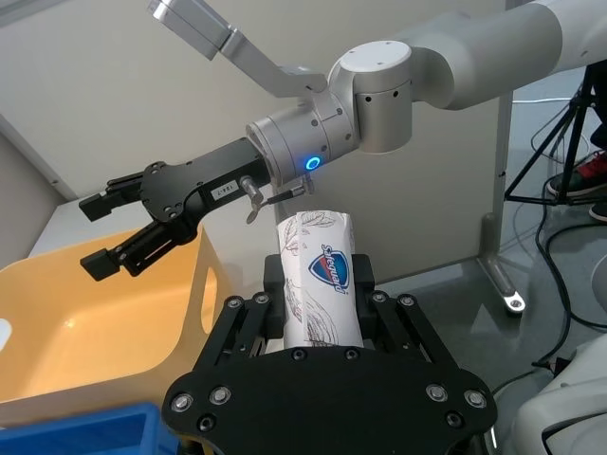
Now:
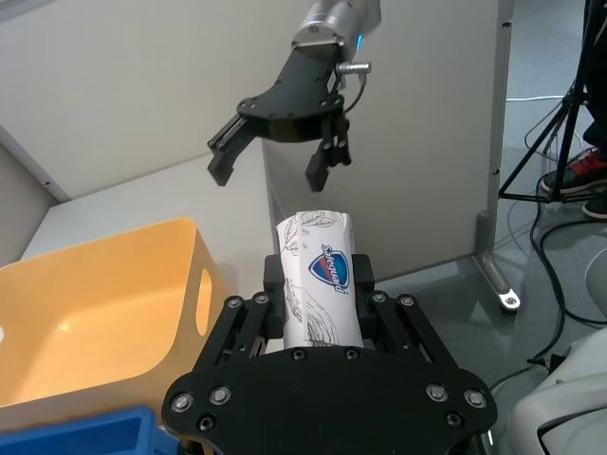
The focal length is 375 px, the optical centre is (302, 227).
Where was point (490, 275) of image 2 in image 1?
[495, 277]
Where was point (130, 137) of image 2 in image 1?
[137, 137]
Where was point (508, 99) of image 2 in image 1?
[515, 101]
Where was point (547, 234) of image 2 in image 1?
[553, 237]
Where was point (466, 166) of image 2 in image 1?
[471, 168]
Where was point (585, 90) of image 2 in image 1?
[593, 92]
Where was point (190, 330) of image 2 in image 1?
[195, 328]
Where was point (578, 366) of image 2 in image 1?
[583, 369]
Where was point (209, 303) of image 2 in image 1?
[214, 302]
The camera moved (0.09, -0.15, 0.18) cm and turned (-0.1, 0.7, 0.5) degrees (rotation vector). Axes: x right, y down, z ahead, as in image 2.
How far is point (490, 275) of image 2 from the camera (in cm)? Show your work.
Same point in image 1: (495, 277)
Lens distortion: small
Corrected for the turn = (495, 277) rotated by (0.1, -0.7, -0.5) degrees = (490, 274)
Parallax in y = 274 - 275 = -1 px, too small to triangulate
Depth: about 127.3 cm
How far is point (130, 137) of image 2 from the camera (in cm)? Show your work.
Same point in image 1: (137, 137)
Lens distortion: small
Corrected for the turn = (137, 137) rotated by (0.1, -0.7, -0.5) degrees = (131, 137)
Parallax in x = 131 - 130 = 1 px, too small to triangulate
Depth: about 79.3 cm
